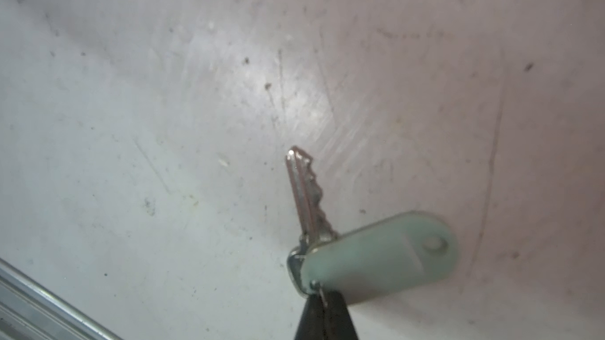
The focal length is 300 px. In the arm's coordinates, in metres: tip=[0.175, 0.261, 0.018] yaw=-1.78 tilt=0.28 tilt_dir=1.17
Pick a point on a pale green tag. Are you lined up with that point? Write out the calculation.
Pale green tag: pixel (376, 256)
Spot straight below the gripper: (324, 286)
Offset right in the picture ≈ 0.016 m
Offset up in the picture ≈ 0.019 m
Picture right, in the arm's axes = (cos(yaw), sin(yaw)) = (cos(-1.78), sin(-1.78)) = (-0.208, -0.978)
Picture up, in the arm's axes = (-sin(yaw), cos(yaw)) = (0.978, -0.208)
Move = offset right × picture right + offset up × picture up = 0.016 × (-0.208, -0.978) + 0.019 × (0.978, -0.208) = (0.015, -0.020) m
Goal = tip + move = (0.175, 0.261) + (0.015, -0.020) = (0.190, 0.241) m
Distance to move = √(0.015² + (-0.020)²) = 0.025 m
Lined up (within 0.02 m)? 0.025 ≥ 0.02, so no
